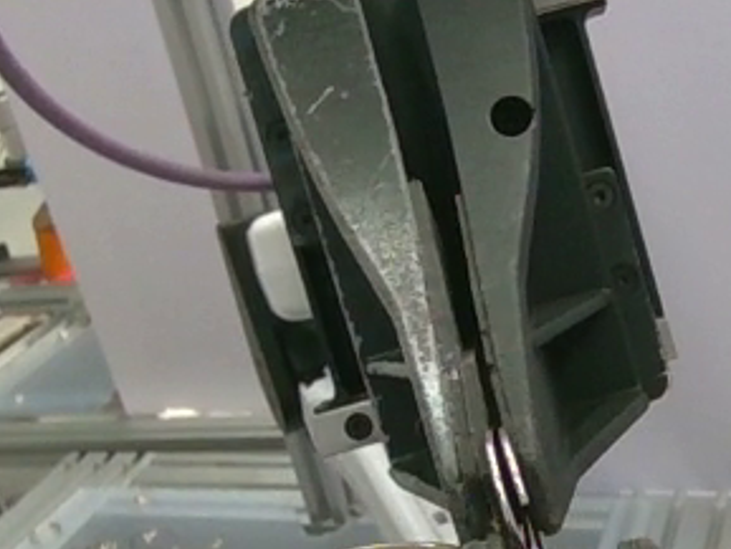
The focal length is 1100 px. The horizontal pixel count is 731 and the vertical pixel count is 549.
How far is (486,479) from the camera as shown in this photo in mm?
159

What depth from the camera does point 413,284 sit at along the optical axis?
18.4 cm

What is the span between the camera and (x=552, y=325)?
0.201 m

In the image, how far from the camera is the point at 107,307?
3.614 ft

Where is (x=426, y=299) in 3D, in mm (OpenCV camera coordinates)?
(10, 4, 181)

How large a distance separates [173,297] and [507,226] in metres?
0.871

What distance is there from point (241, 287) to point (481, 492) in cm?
43.9

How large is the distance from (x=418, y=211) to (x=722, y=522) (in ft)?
1.906

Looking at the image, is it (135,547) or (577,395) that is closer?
(577,395)

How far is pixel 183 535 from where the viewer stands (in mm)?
850

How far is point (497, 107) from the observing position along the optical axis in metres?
0.202

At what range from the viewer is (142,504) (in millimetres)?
911

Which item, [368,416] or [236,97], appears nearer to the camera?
[368,416]

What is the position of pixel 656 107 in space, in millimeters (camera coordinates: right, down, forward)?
(173, -100, 641)

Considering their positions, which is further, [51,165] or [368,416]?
[51,165]

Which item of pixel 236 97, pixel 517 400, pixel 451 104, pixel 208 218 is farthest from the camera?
pixel 208 218

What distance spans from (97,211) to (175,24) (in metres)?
0.368

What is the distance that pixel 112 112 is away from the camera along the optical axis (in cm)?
95.3

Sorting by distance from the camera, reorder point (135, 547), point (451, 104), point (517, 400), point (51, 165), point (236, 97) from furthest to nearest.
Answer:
point (51, 165)
point (135, 547)
point (236, 97)
point (451, 104)
point (517, 400)

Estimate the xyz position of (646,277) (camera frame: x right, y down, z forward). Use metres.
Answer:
(0.059, 0.000, 0.224)

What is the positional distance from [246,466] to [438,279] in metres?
0.771

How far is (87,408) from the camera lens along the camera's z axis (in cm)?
119.2

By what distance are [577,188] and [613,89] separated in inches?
17.93
